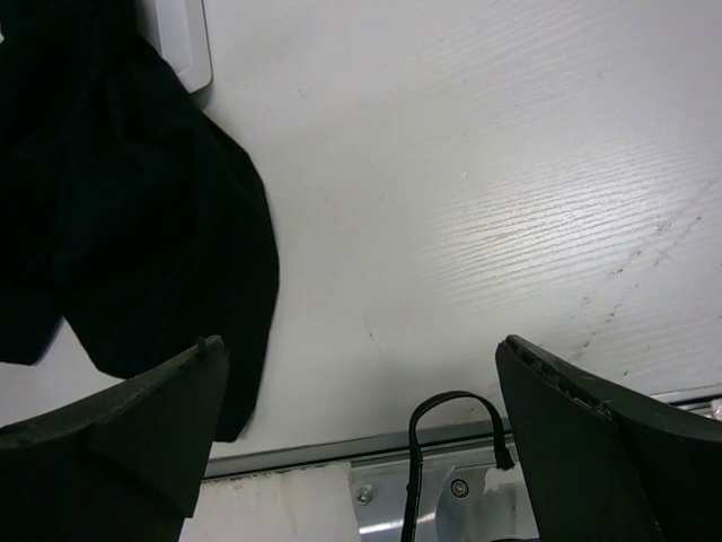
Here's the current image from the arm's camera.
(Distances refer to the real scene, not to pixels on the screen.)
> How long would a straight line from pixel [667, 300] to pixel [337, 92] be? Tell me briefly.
About 23.3 cm.
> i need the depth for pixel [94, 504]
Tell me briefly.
I'd estimate 7.5 cm.
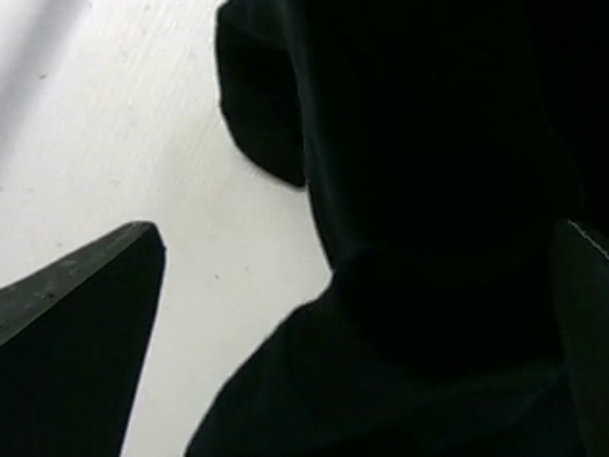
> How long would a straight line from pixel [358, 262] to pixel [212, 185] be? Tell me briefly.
About 27.0 cm.
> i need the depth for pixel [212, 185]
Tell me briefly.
I'd estimate 40.7 cm.
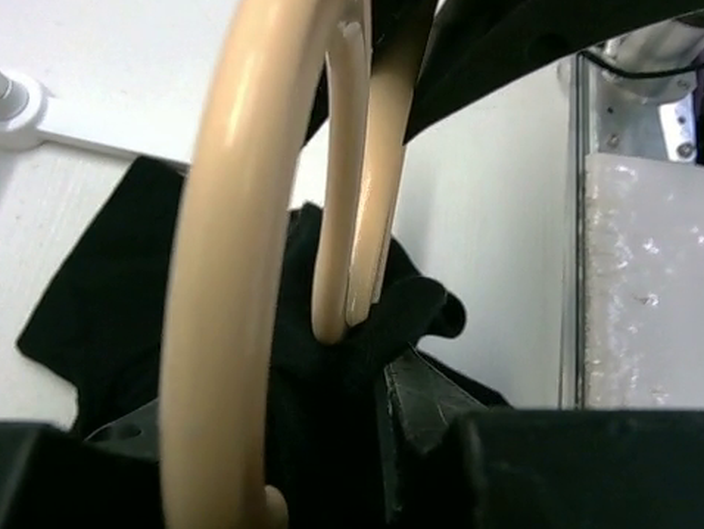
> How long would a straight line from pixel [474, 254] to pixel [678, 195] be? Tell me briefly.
About 17.4 cm.
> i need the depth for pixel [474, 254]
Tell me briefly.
I'd estimate 44.2 cm.
